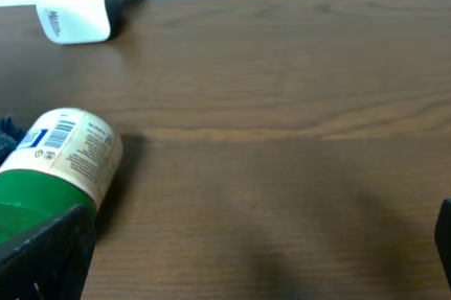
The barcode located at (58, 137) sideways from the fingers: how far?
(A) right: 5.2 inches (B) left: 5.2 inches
B
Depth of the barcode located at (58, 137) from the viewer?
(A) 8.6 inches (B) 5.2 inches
A
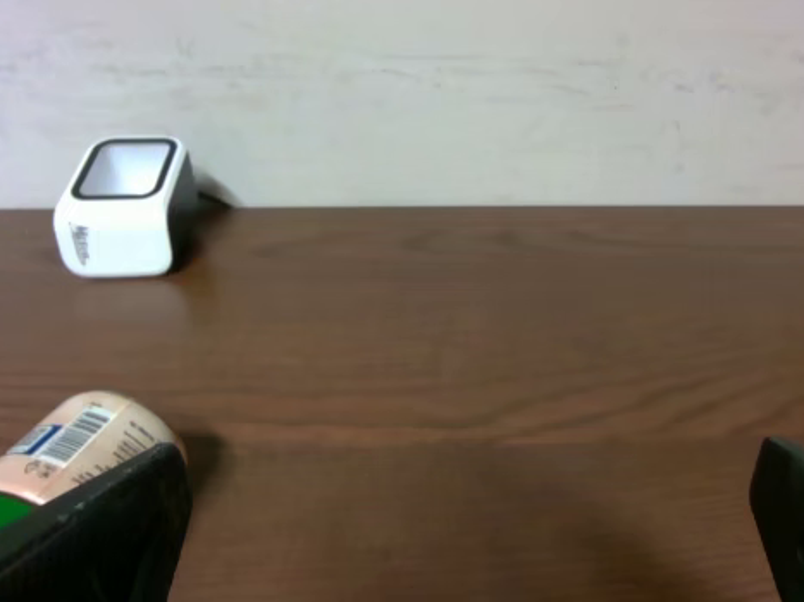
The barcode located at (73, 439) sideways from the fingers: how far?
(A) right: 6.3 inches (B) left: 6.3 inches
B
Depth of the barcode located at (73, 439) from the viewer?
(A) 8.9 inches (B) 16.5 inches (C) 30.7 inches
A
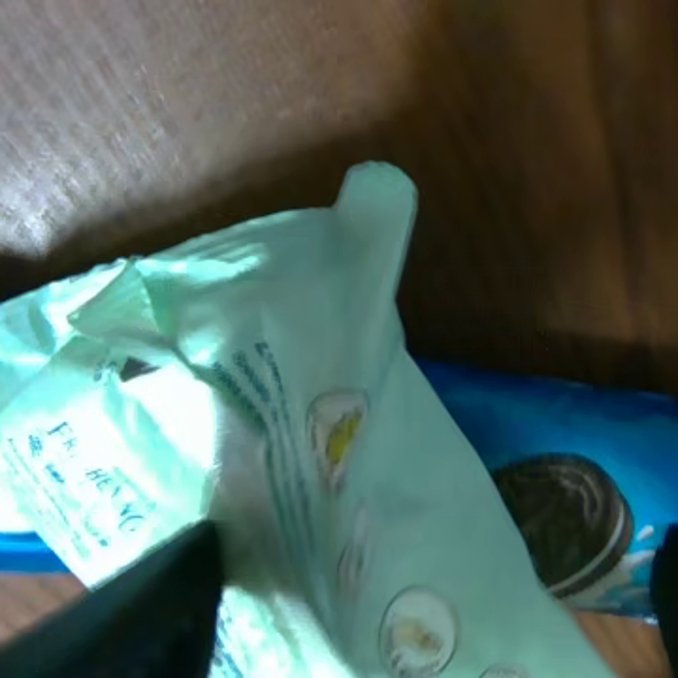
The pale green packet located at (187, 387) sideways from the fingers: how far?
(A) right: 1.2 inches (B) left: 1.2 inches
B
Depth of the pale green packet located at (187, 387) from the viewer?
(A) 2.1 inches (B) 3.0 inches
B
